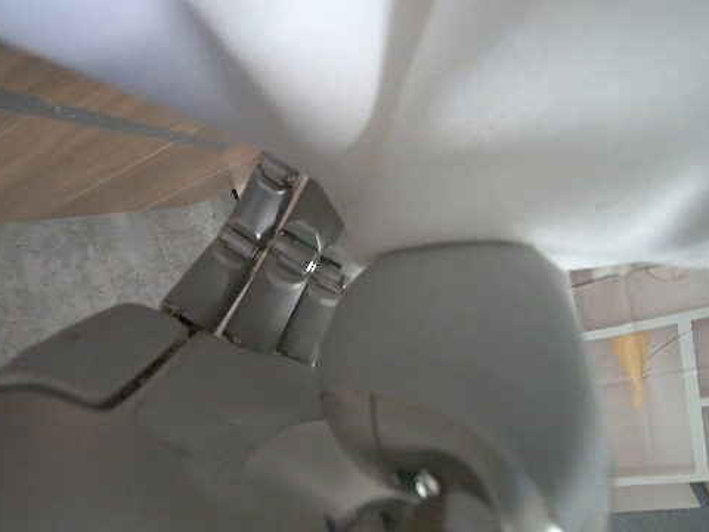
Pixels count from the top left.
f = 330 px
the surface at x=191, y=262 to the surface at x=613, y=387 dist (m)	0.835
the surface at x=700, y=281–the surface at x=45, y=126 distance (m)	0.879
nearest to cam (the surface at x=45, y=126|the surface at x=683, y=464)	surface at x=45, y=126
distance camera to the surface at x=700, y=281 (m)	0.609
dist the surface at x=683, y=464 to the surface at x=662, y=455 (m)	0.035
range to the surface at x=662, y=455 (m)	0.692
